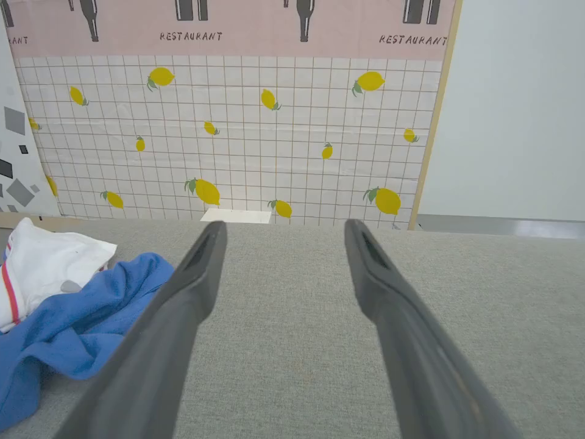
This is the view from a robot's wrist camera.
is point 367,213 nearer to camera compared to point 404,338
no

Point 544,315 or point 440,386: which one is farther away from the camera?
point 544,315

How far off is point 359,367 from whoever took this picture? Round it. Say it as you would aloud.
ten inches

Please report the distance between the lens and point 352,211. Round it. Say it as you would aloud.
thirty-nine inches

